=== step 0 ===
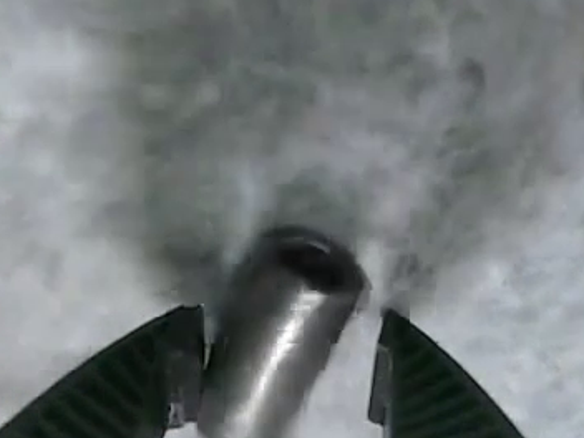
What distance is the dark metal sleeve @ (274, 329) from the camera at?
112 mm
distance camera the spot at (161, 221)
118 mm
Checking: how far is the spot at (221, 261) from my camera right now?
122 mm
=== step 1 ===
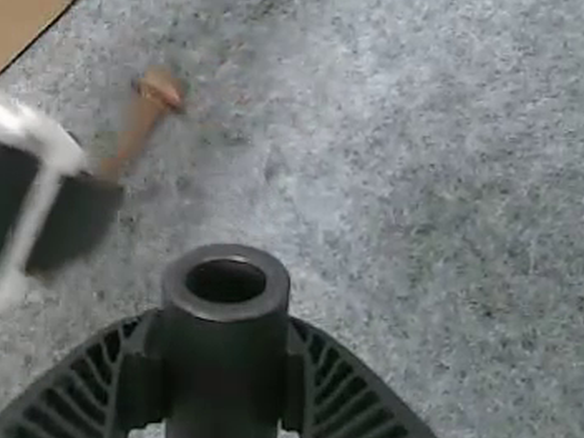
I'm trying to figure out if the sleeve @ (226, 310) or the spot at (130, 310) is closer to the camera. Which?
The sleeve @ (226, 310)
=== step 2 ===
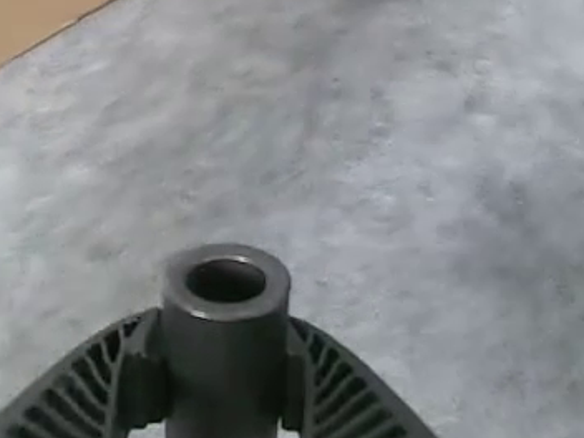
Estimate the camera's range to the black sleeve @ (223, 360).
109 mm
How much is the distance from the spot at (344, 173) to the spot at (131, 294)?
84 mm
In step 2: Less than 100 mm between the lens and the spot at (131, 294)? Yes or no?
No
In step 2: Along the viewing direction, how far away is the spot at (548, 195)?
231 mm
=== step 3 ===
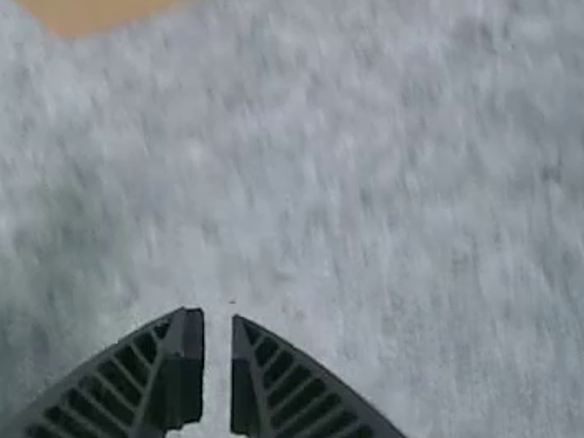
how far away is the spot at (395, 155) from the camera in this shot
309 mm
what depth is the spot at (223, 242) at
315 mm
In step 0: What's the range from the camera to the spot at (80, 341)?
128 mm
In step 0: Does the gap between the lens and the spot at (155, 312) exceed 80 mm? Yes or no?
Yes
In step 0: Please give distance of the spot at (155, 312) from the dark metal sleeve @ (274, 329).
25 mm
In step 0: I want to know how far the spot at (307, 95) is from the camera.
110 mm
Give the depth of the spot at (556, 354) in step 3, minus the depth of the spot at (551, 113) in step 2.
49 mm
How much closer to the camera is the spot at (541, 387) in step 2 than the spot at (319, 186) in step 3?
100 mm
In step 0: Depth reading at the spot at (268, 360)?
114 mm
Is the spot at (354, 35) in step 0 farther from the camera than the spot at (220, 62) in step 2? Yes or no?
No
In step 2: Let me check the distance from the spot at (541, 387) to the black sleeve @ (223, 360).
133 mm
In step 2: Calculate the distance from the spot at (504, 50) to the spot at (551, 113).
28 mm
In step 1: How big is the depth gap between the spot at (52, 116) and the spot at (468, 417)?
79 mm
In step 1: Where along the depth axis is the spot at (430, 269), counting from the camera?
225 mm
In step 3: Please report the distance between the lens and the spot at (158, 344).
121 mm
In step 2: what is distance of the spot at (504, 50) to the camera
252 mm
